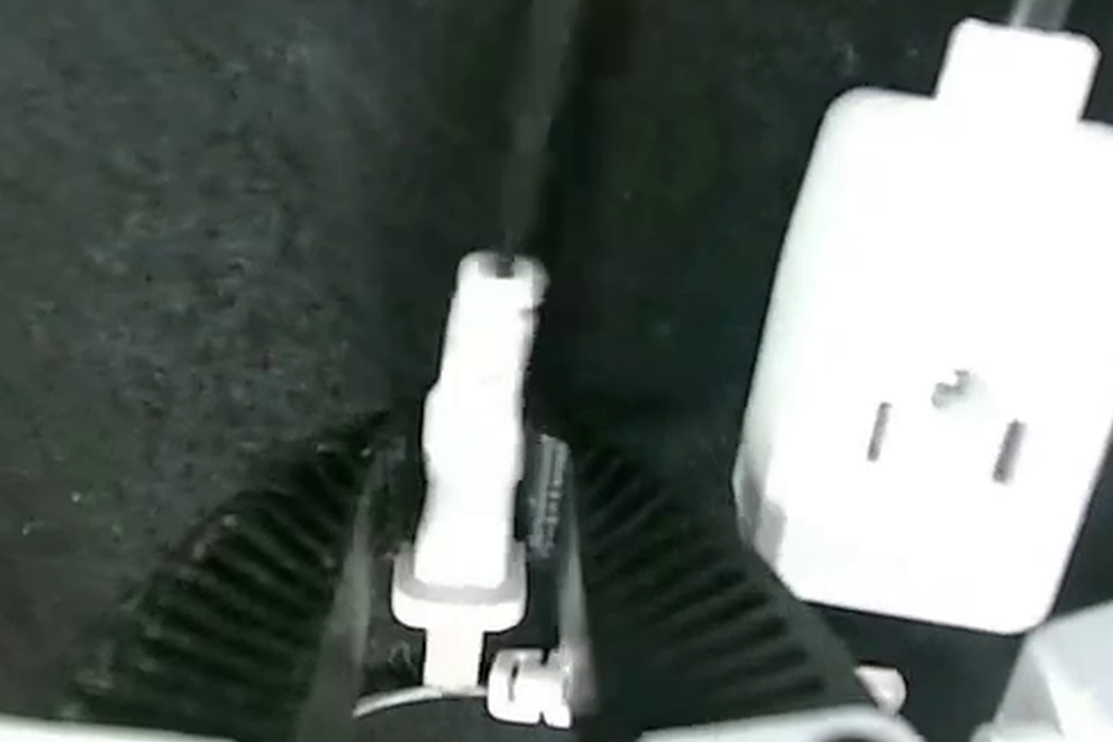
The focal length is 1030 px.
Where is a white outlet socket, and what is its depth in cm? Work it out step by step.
Position in the image: (952, 367)
Opposite edges: (883, 615), (1029, 30)
Span in the image = sqrt((1029 - 883)^2 + (615 - 30)^2) = 603 px
Real span: about 5.7 cm
Depth = focal length * real span / span in the image = 1030 * 5.7 / 603 = 9.7 cm
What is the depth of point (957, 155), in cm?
8.9
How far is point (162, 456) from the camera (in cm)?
12.7
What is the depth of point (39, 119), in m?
0.107
